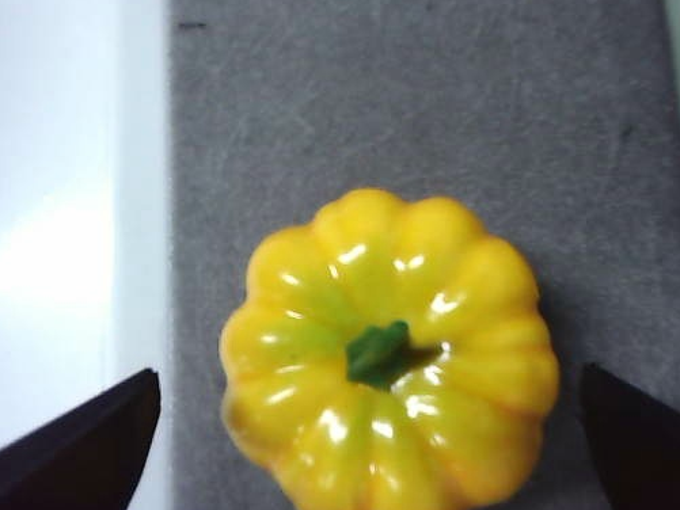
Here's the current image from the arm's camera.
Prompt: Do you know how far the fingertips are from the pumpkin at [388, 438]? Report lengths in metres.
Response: 0.011

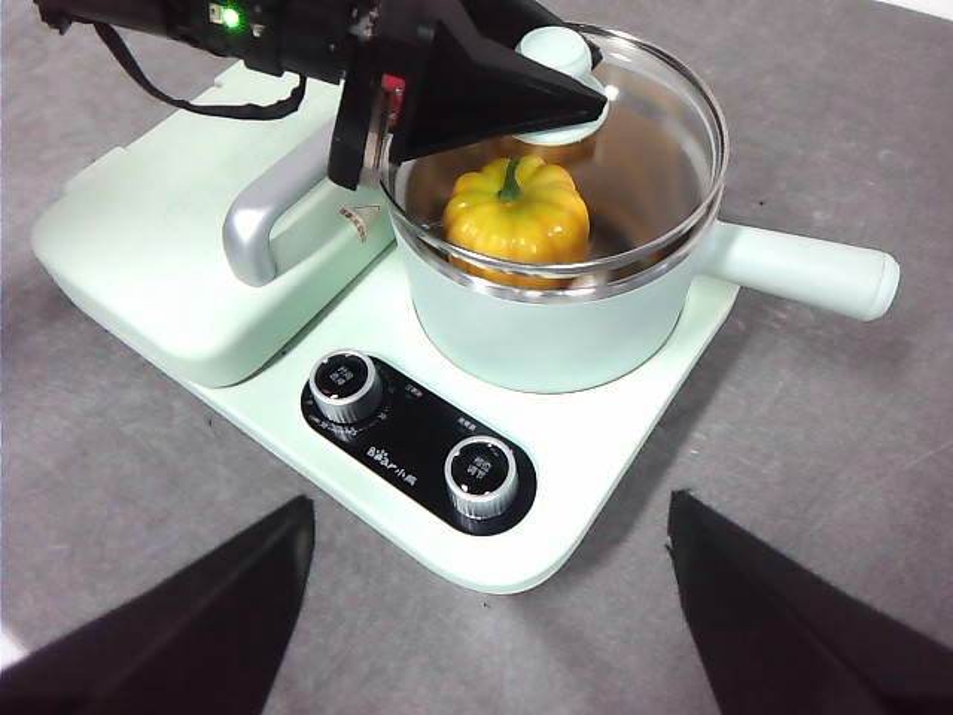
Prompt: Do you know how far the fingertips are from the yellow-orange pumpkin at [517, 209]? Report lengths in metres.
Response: 0.247

